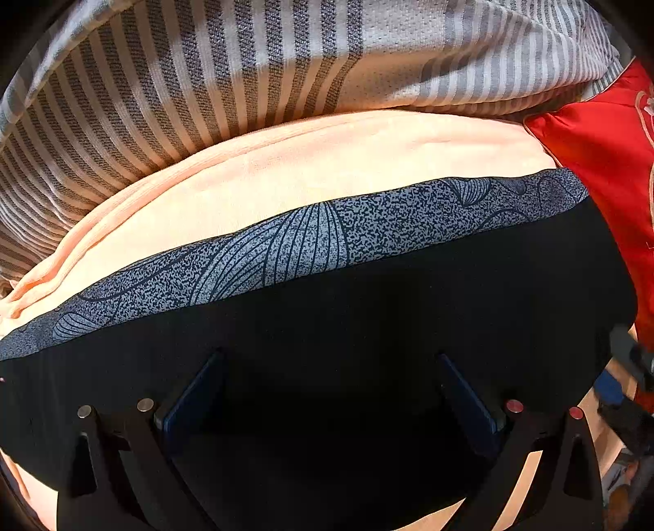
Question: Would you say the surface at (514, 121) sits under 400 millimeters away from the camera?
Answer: yep

